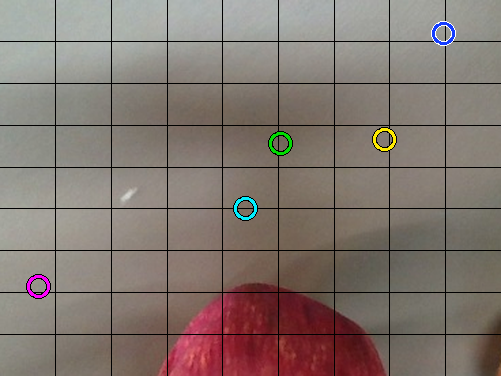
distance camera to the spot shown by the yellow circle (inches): 6.7
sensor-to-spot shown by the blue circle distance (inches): 6.3
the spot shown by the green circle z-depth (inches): 6.6
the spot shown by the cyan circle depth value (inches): 6.9
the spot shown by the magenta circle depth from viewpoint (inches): 7.1
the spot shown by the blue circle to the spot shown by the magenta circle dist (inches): 6.1
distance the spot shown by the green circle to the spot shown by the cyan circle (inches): 1.0
